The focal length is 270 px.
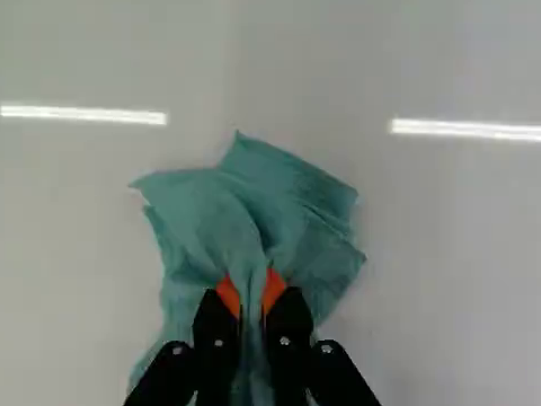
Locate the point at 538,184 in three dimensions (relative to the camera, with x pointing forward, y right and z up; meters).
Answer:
(0.226, 0.209, 0.013)

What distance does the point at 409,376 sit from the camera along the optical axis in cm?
20.8

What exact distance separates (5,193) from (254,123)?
24.8cm

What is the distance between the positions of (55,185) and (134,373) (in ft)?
0.61

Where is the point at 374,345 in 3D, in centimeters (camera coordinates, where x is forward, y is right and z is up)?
(21.2, 8.5, -11.6)

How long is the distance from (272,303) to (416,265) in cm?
13.9

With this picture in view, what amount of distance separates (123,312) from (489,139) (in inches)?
13.34

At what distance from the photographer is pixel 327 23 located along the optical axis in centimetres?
24.9

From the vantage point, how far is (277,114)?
0.24 metres

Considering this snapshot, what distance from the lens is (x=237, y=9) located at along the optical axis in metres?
0.25

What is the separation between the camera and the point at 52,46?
25.6 centimetres

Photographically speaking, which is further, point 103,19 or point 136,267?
point 103,19

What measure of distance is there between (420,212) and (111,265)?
268 millimetres

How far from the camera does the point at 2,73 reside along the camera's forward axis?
25.5 cm

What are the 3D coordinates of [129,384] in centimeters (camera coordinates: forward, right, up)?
(21.4, -12.6, -16.2)

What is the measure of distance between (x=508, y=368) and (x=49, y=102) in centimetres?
45.8

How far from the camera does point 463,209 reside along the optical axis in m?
0.23

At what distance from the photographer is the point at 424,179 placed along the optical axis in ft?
0.75

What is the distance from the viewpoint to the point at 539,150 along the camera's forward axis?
0.752 feet

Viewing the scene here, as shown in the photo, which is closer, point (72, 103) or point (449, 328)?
point (449, 328)

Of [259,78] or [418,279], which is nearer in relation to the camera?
[418,279]
